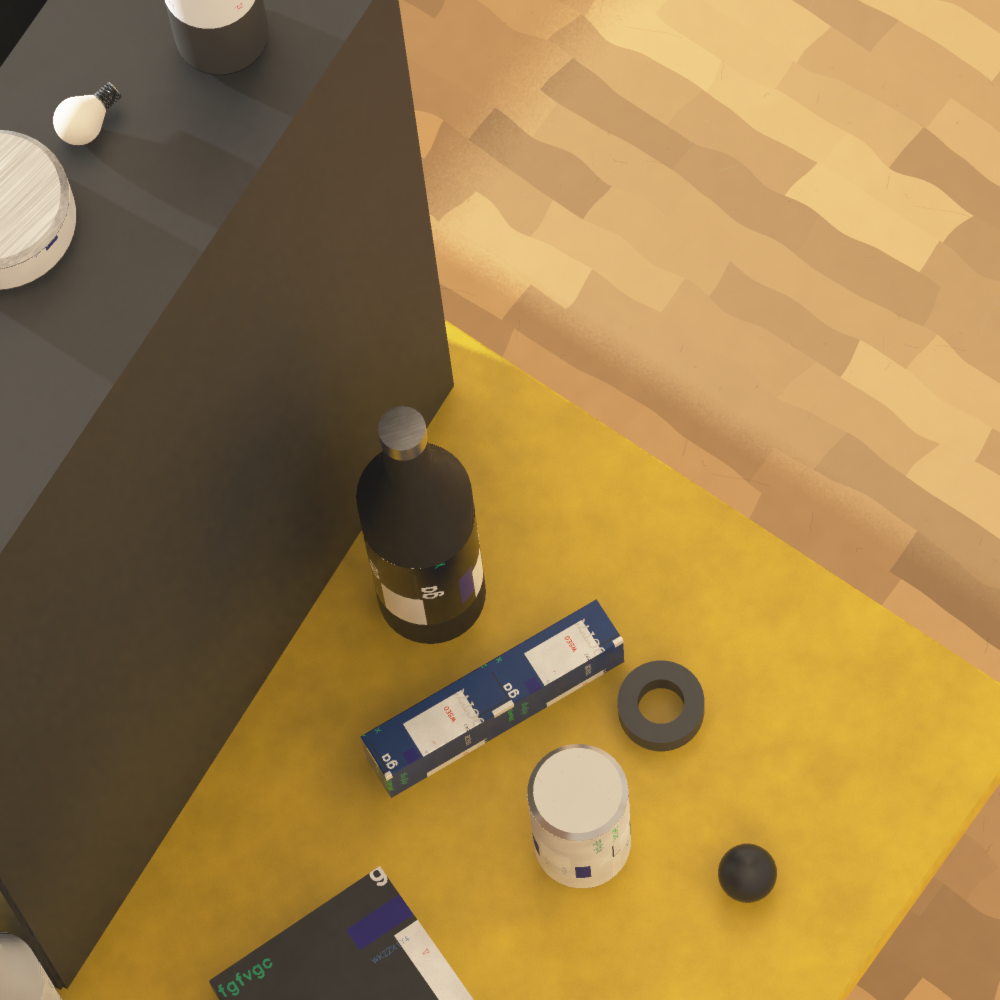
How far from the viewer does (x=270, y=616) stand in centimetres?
262.7

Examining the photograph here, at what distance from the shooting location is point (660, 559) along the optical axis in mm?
2714

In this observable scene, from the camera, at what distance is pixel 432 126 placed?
3.693 metres

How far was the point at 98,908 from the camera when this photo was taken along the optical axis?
259.4cm

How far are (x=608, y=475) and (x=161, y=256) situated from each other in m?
0.659

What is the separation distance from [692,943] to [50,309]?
0.728 meters

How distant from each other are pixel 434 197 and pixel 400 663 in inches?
41.31

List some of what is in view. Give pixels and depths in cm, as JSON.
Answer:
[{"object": "ball", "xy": [747, 873], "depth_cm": 258.8}, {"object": "box", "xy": [493, 698], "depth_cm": 263.2}]

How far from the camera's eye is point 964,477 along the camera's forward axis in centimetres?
353.8

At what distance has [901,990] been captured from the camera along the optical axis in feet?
11.046

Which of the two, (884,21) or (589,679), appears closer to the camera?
(589,679)

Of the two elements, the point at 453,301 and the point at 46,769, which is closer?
the point at 46,769

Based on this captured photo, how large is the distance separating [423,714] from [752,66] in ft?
4.074

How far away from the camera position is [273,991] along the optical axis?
101.80 inches

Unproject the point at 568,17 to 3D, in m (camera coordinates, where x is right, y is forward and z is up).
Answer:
(0.066, 3.728, 0.463)

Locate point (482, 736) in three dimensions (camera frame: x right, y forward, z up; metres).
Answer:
(-0.012, 2.654, -0.162)

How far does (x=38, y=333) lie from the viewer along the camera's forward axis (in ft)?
6.998

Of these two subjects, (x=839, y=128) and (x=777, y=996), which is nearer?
(x=777, y=996)
